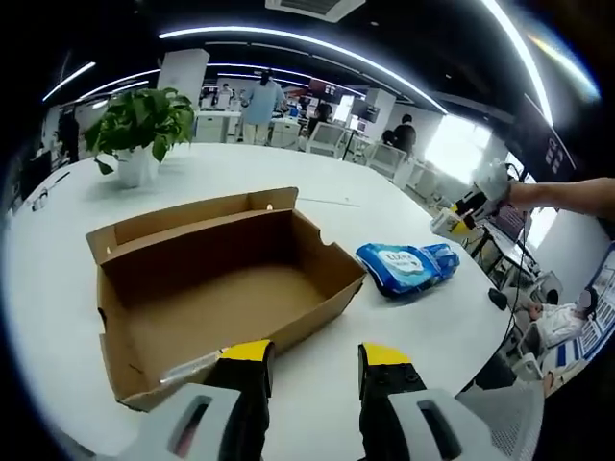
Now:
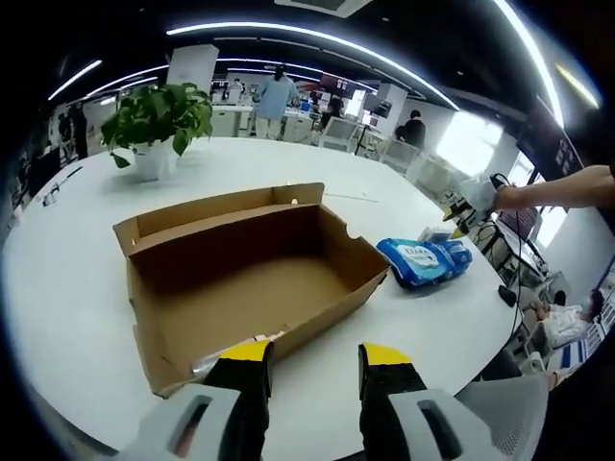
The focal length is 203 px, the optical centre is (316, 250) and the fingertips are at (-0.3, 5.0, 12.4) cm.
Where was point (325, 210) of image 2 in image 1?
[298, 216]
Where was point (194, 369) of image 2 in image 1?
[161, 379]
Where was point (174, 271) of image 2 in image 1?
[145, 279]
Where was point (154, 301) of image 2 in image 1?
[125, 309]
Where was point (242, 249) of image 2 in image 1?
[214, 256]
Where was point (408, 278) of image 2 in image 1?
[390, 285]
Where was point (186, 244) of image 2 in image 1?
[159, 251]
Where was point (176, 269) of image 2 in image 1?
[147, 277]
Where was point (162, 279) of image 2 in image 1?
[135, 287]
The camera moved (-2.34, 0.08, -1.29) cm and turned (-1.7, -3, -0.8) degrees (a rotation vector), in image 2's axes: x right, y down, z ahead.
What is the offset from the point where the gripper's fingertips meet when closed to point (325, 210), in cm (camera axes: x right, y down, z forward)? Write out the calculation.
Match in image 1: (298, 216)
Lens distortion: small
With the camera's turn undone = (298, 216) rotated by (1.7, 3, 0.8) degrees = (309, 210)
Parallax in x = 309 − 325 = -16 px
Pixels from centre = 309 − 316 = -7 px
Depth = (focal length × move right − pixels from centre × move ahead) / parallax = (203 × (-2.34) − (-7) × (-1.29)) / (-16) = (-475.02 − 9.03) / (-16) = -484.05 / (-16) = 30.3 cm
Right of the camera = (x − centre x) × depth / focal length = (325 − 316) × 30.3 / 203 = 1.3 cm
Down from the camera = (y − centre y) × depth / focal length = (210 − 250) × 30.3 / 203 = -6.0 cm
Offset = (right, down, depth) − fingertips = (1.3, -6.0, 30.3) − (-0.3, 5.0, 12.4) = (1.6, -11.0, 17.9) cm
Would closing now pinch that exact spot? no
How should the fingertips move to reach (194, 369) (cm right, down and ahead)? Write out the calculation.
Match in image 1: (161, 379)
Lens distortion: too large to triangulate
Depth ≈ 14.9 cm
Right of the camera ≈ -12.1 cm
Down from the camera ≈ 11.8 cm
Offset = (right, down, depth) − fingertips = (-12.1, 11.8, 14.9) − (-0.3, 5.0, 12.4) = (-11.8, 6.8, 2.5) cm
Would closing now pinch that exact spot? no
